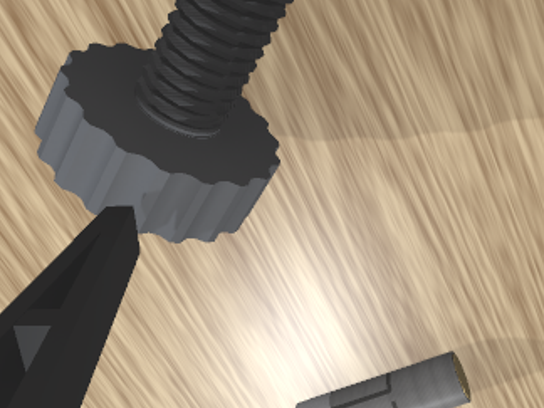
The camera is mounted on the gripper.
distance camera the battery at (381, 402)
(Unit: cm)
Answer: 19.6 cm, roughly.
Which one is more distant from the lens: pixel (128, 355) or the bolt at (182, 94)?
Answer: It would be pixel (128, 355).
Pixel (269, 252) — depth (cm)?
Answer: 18.7 cm.
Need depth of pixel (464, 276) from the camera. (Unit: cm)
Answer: I'd estimate 18.6 cm.
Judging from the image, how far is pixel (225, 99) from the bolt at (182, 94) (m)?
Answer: That's roughly 0.008 m.
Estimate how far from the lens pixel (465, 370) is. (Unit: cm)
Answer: Roughly 20.3 cm from the viewpoint.
